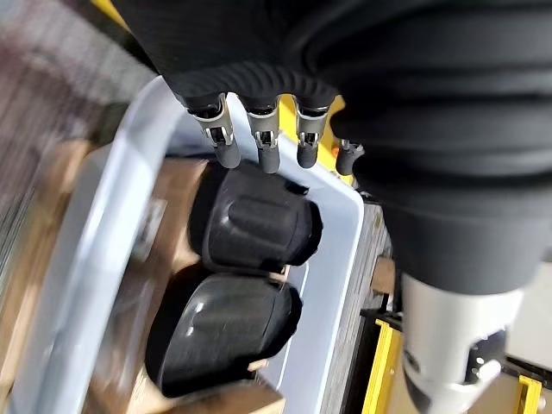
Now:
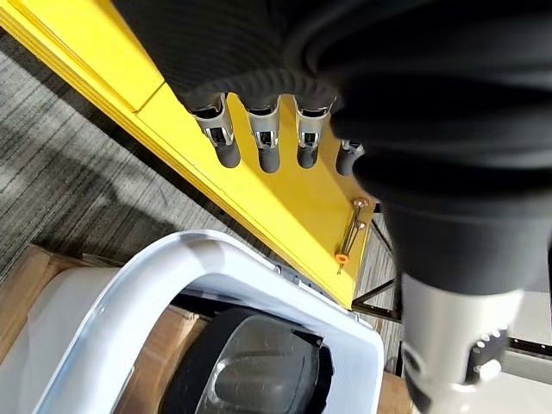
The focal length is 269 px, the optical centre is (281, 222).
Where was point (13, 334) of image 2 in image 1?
[68, 202]
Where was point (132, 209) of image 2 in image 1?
hidden
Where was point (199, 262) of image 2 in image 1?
hidden
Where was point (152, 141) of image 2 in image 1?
hidden
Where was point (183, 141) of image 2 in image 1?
hidden
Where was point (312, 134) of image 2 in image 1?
on the gripper
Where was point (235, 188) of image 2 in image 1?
hidden
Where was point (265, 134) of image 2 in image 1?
on the gripper
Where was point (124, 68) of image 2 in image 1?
out of view
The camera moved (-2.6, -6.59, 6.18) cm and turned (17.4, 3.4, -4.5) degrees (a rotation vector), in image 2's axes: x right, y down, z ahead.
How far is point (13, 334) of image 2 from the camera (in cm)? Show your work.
Match in image 1: (68, 202)
Lens distortion: small
Without the rotation = (68, 202) rotated by (-17.4, -3.4, 4.5) degrees = (36, 267)
Parallax in y = 267 - 334 = -67 px
Pixels from centre = 267 - 222 = 45 px
Depth = (focal length · move down - pixels from centre · move ahead) / parallax = (269 · (-6.59) - 45 · 6.18) / (-67) = (-1772.71 - 278.1) / (-67) = -2050.81 / (-67) = 30.6 cm
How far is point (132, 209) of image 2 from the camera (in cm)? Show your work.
Match in image 1: hidden, so can't triangulate
Estimated depth ≈ 56.0 cm
